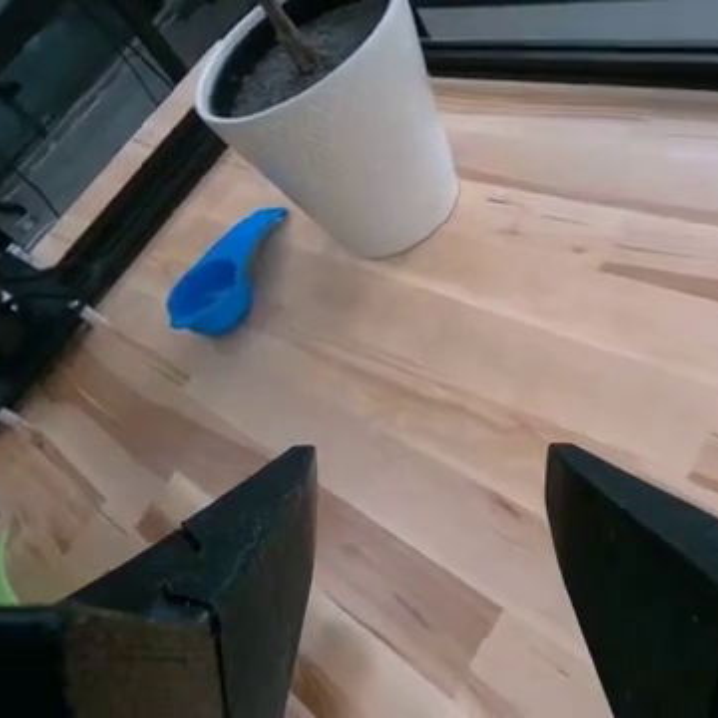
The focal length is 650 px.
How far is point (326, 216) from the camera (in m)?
0.404
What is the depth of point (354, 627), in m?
0.311
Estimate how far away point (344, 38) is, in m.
0.371
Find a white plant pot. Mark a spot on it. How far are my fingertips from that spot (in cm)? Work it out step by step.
Where the fingertips would meet: at (438, 471), depth ≈ 10.9 cm
White plant pot: at (350, 146), depth ≈ 34.7 cm
Ahead = object depth - fingertip depth = 34.7 - 10.9 = 23.8 cm
Right of the fingertips ≈ -2.4 cm
Down from the fingertips ≈ -13.3 cm
Total distance = √(ahead² + right² + down²) = √(23.8² + (-2.4)² + (-13.3)²) = 27.4 cm
